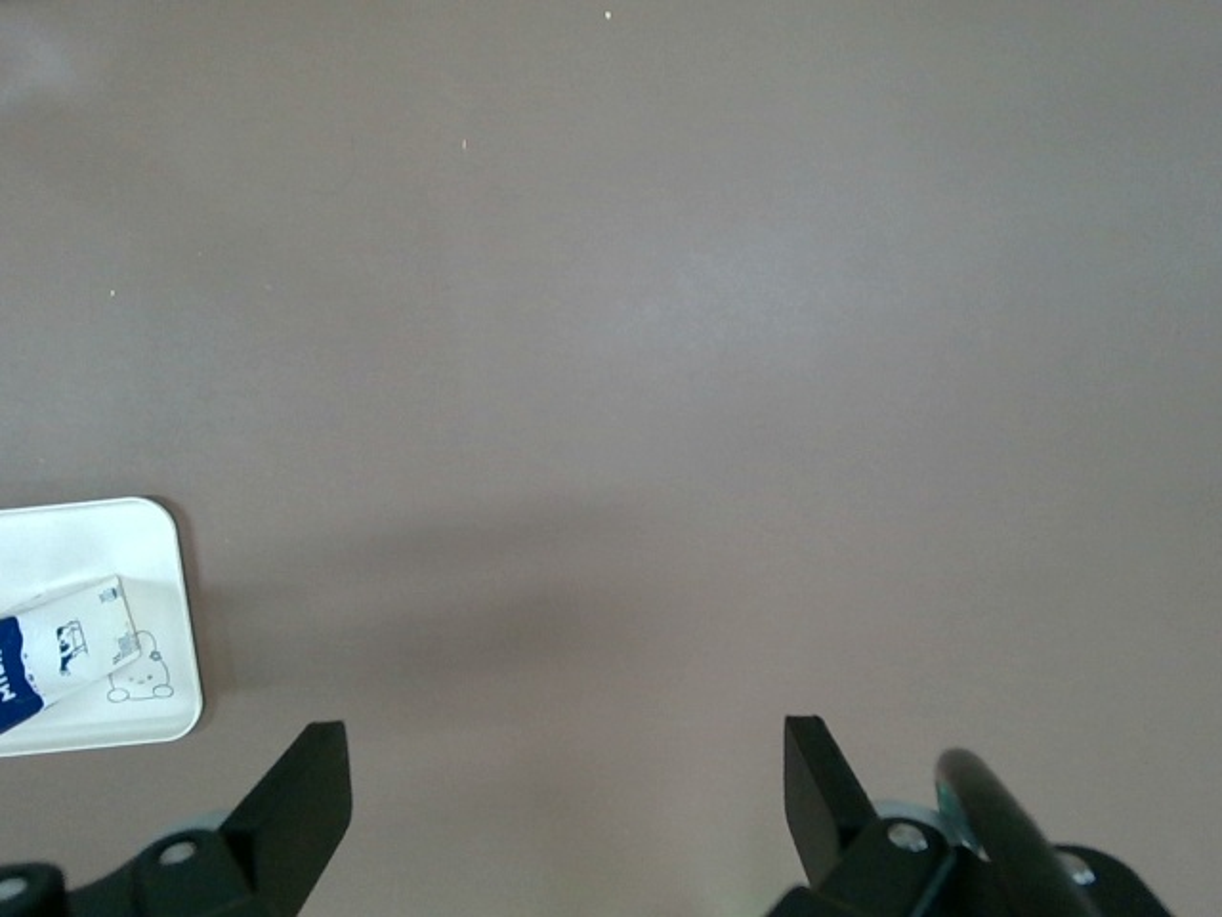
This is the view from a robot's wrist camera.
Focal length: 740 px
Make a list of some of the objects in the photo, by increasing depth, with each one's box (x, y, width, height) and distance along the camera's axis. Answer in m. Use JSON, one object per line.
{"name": "white and blue packet", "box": [0, 577, 141, 157], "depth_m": 0.565}
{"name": "white rectangular tray", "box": [0, 497, 202, 260], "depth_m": 0.651}

